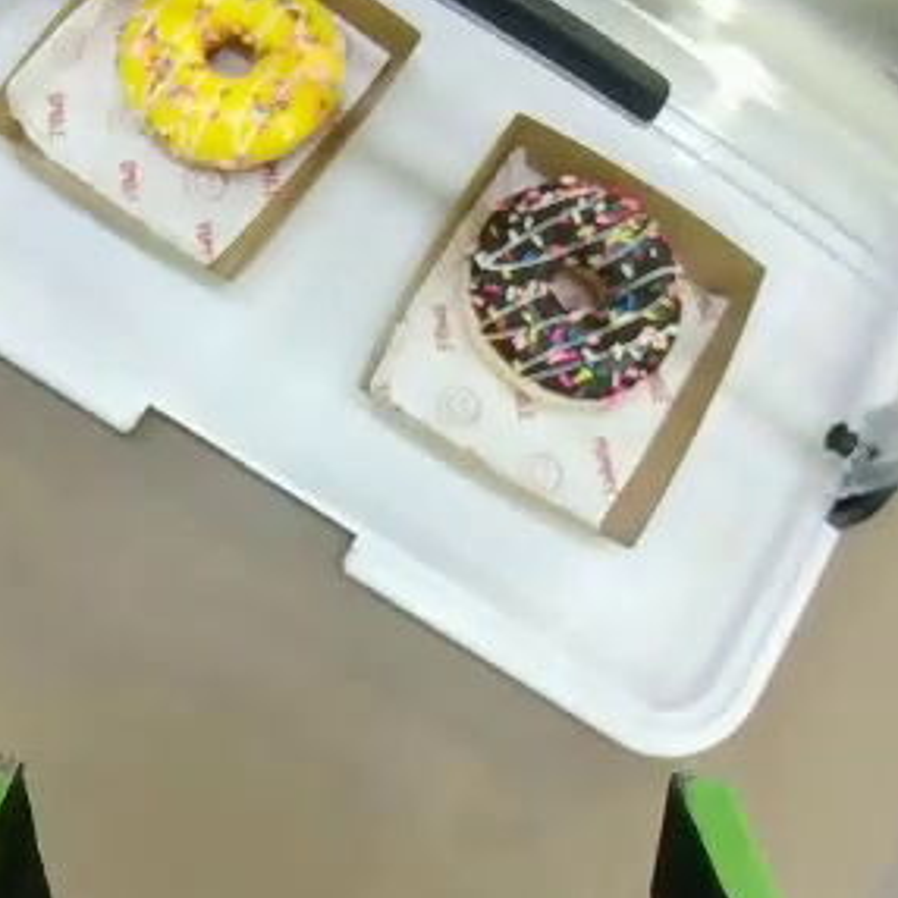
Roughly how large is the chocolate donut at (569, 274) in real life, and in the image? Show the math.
Actual size ≈ 9.1 cm
Opposite edges: (524, 192), (624, 391)
Apparent size = √((624 − 524)² + (391 − 192)²) = 223 px
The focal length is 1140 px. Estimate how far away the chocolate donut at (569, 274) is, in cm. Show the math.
Distance = focal length × actual size ÷ apparent size = 1140 × 9.1 ÷ 223 = 46.5 cm
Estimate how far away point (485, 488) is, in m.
0.474
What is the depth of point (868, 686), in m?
0.489
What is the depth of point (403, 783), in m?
0.465
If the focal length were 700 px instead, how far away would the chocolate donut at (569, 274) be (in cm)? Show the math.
Distance = focal length × actual size ÷ apparent size = 700 × 9.1 ÷ 223 = 28.6 cm
